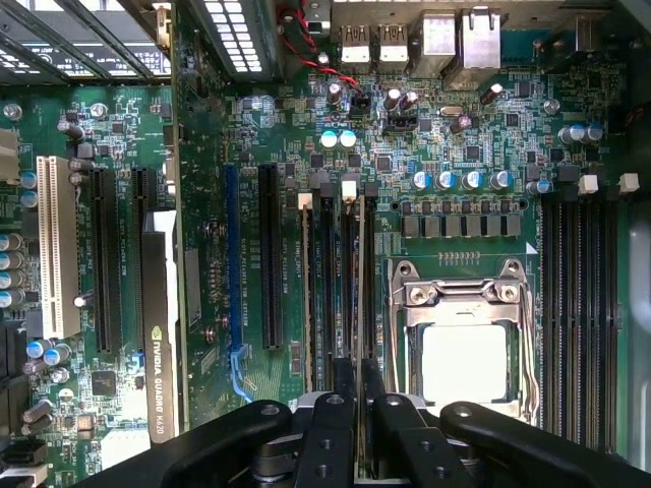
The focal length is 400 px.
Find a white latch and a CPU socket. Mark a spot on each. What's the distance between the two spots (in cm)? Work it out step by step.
White latch: pixel (349, 188), depth ≈ 18.4 cm
CPU socket: pixel (463, 351), depth ≈ 19.9 cm
Gap across the image ≈ 9.8 cm
Depth gap = 19.9 - 18.4 = 1.5 cm
Straight-line distance = √(gap across the image² + depth gap²) = √(9.8² + 1.5²) = 9.9 cm
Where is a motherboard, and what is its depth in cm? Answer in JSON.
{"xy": [478, 131], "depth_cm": 20.4}
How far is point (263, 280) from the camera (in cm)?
20.1
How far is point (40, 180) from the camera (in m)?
0.183
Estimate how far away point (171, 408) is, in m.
0.133
